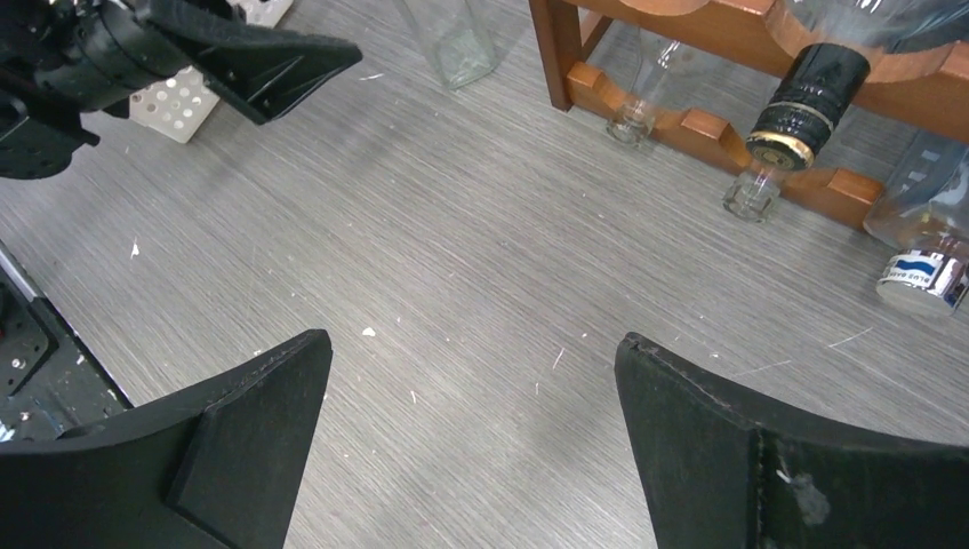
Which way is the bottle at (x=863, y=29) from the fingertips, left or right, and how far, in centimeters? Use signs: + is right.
16.2
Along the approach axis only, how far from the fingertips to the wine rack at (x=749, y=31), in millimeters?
156
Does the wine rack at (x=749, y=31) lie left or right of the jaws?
right
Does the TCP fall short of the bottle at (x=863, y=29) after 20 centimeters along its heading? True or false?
False
